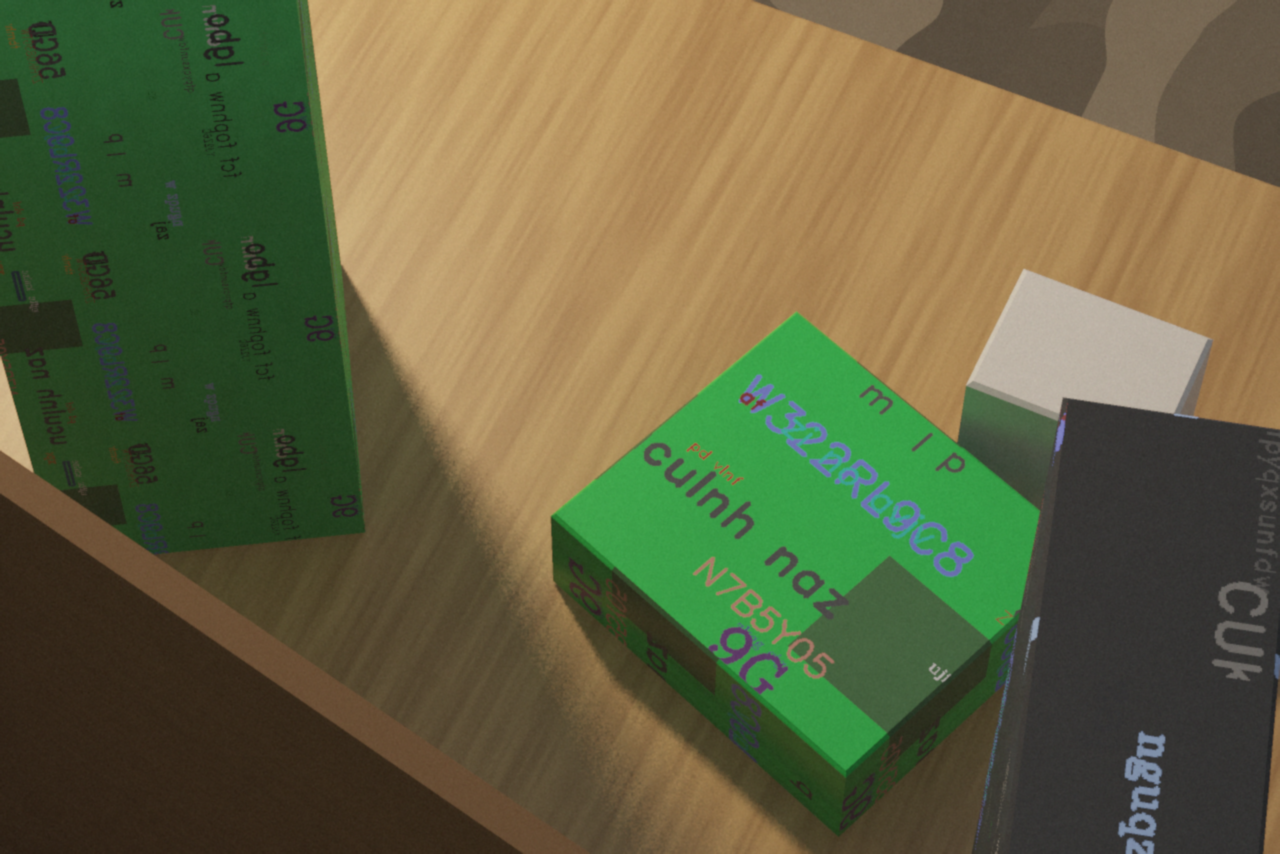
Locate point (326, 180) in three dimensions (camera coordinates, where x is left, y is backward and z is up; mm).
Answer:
(61, -658, 48)

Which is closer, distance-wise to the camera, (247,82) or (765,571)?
(247,82)

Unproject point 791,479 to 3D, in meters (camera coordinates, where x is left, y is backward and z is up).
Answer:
(-0.030, -0.670, -0.010)

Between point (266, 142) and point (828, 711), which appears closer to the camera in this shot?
point (266, 142)

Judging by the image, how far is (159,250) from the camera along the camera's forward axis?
1.979 ft

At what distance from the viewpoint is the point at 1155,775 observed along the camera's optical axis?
48.2cm

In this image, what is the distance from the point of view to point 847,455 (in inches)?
26.50

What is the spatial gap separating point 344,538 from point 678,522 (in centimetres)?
7.5

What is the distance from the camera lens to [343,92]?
2.483 ft

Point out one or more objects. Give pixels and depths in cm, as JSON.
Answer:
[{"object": "box", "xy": [807, 569], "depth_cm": 65.9}]

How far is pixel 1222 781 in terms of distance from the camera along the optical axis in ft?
1.58

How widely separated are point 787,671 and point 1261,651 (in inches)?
6.56

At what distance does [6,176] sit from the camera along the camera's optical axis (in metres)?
0.58

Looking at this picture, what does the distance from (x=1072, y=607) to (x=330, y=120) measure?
0.30 m

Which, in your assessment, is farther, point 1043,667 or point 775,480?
point 775,480

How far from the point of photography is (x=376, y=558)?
692 mm

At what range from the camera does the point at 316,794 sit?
509mm

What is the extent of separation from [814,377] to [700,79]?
0.343 ft
